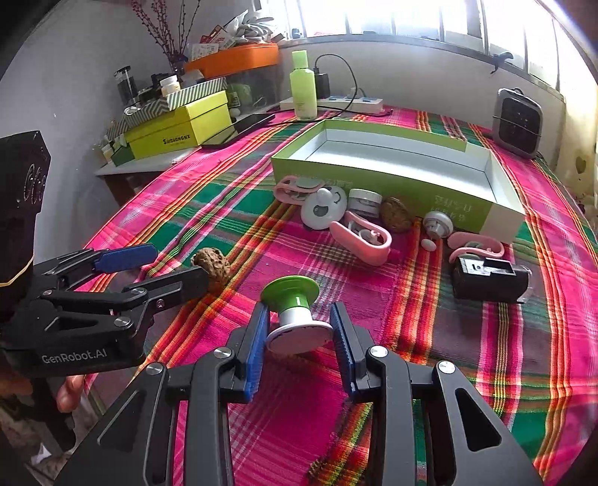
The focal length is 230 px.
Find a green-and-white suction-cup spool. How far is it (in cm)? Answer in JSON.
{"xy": [295, 318], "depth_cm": 10.4}
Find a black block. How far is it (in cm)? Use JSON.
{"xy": [490, 279], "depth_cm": 10.6}
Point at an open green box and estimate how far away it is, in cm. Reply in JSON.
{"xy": [374, 176], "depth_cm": 17.1}
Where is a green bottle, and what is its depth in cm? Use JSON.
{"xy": [304, 86], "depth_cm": 36.5}
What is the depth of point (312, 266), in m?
0.160
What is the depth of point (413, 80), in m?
0.449
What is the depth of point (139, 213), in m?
0.262
